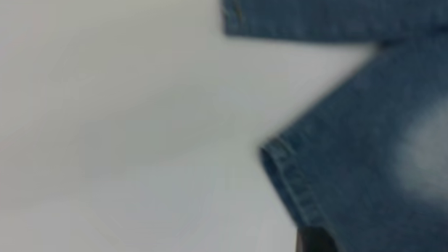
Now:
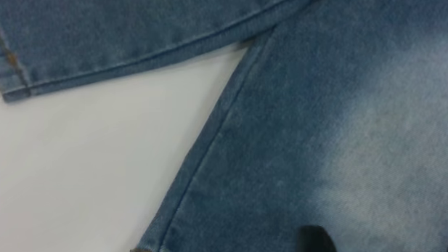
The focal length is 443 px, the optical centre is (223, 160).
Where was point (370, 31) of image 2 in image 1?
out of view
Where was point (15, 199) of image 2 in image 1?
[212, 88]
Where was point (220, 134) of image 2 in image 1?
[348, 91]
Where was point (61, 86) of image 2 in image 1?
[260, 34]
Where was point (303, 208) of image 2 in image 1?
[386, 153]
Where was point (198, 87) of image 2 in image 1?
[343, 61]
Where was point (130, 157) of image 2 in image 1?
[286, 88]
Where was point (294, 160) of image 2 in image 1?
[391, 122]
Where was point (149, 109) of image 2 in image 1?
[308, 64]
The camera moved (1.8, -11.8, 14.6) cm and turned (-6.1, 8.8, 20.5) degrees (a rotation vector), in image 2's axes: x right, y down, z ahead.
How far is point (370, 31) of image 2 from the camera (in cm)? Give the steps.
Same point in image 1: out of view, so can't triangulate
Estimated depth ≈ 28.0 cm
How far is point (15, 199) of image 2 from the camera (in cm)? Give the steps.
Same point in image 1: (212, 88)
Lens distortion: small
Corrected for the turn = (212, 88) rotated by (6.1, -8.8, -20.5) degrees = (109, 59)
Disparity in y = 59 - 199 = -140 px
Pixels from centre = 59 - 160 = -101 px
Depth = (focal length × move down - pixels from centre × move ahead) / disparity = (443 × (-11.8) - (-101) × 14.6) / (-140) = (-5227.4 - (-1474.6)) / (-140) = -3752.8 / (-140) = 26.8 cm
